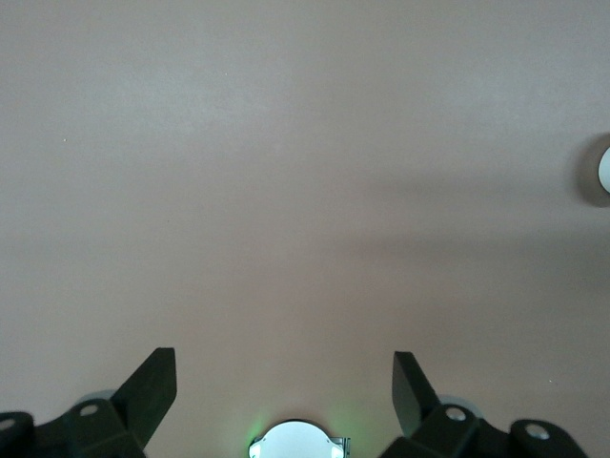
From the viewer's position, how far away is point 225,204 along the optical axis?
2.024 feet

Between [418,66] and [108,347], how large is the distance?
2.385ft

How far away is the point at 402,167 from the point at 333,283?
229mm

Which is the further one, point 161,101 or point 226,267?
point 226,267

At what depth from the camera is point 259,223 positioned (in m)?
0.62

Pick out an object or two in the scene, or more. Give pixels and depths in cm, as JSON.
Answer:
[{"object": "table", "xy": [284, 358], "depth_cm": 68.2}]

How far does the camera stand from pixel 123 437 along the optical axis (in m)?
0.09

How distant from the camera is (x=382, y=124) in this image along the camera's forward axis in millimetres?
583

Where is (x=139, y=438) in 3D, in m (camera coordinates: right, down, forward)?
(-0.057, 0.070, 0.125)

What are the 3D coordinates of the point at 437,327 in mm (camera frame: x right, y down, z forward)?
(234, 170, 662)

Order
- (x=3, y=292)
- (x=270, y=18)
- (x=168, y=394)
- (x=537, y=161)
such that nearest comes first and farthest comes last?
(x=168, y=394) < (x=270, y=18) < (x=537, y=161) < (x=3, y=292)

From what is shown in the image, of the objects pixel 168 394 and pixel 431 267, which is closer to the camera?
pixel 168 394

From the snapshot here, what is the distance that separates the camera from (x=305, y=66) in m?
0.56

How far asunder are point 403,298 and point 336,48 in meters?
0.42

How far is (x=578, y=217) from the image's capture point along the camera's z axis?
24.09 inches

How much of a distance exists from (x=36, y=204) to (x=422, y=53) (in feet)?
2.22

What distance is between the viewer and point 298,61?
0.56m

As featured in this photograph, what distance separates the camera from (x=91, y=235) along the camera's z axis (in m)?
0.63
